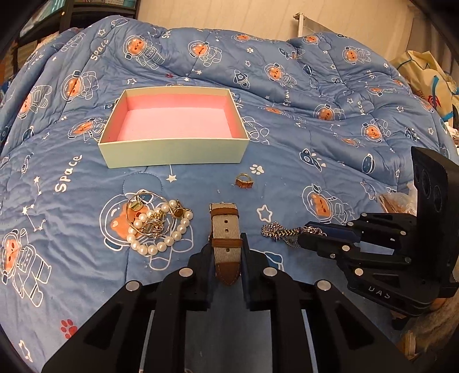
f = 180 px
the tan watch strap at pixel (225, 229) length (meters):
0.05
